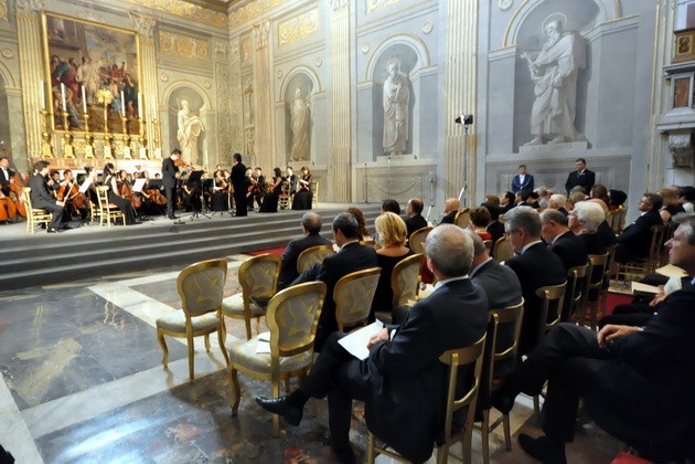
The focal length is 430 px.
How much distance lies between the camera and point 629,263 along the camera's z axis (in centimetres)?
556

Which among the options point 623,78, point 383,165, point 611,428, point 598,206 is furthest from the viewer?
point 383,165

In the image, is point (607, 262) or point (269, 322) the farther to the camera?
point (607, 262)

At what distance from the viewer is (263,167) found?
53.9 ft

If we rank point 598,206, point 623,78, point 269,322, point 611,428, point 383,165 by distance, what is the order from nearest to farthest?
1. point 611,428
2. point 269,322
3. point 598,206
4. point 623,78
5. point 383,165

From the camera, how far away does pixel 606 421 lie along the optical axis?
179 cm

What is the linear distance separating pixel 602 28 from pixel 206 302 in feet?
30.9

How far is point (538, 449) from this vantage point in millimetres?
2062

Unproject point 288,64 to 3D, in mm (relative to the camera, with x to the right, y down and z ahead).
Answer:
(-2091, -5922, 15102)

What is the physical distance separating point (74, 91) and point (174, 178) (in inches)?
298

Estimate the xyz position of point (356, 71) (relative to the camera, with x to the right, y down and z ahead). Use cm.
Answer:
(29, -492, 1307)

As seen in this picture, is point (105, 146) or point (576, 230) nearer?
point (576, 230)

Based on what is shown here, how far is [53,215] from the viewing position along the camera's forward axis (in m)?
7.51

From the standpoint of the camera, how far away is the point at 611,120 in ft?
28.3

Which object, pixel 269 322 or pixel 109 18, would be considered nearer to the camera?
pixel 269 322

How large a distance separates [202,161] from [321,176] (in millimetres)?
5411

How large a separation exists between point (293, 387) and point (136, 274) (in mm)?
4673

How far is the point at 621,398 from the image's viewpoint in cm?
174

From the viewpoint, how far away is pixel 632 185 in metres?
8.38

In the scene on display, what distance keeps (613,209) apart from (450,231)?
6.39 meters

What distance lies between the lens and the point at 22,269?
20.1 feet

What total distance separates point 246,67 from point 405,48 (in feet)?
24.2

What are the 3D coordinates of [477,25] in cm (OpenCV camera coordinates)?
(313, -497, 1030)
